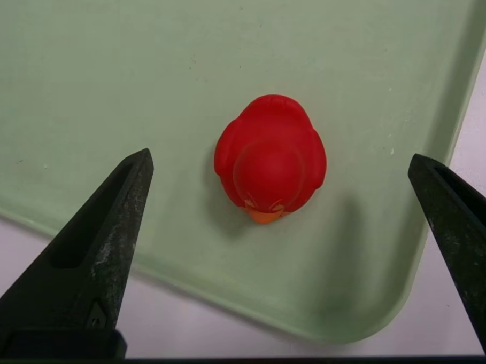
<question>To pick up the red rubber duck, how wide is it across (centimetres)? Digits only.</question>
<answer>4.5</answer>
